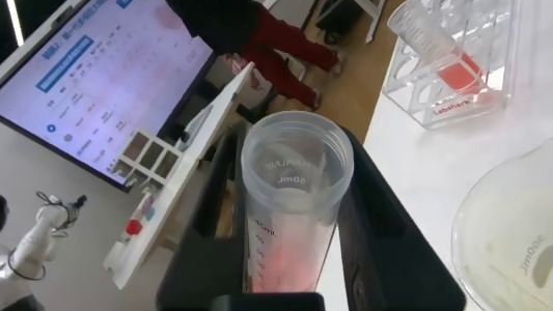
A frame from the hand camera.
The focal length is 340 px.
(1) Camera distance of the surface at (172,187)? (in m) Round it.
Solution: roughly 1.5 m
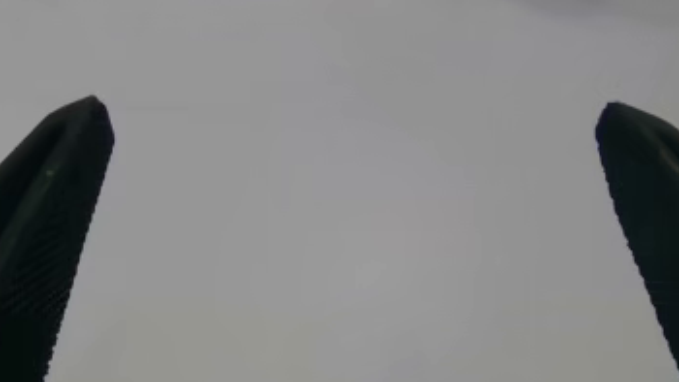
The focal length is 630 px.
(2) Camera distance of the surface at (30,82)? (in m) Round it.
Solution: roughly 0.3 m
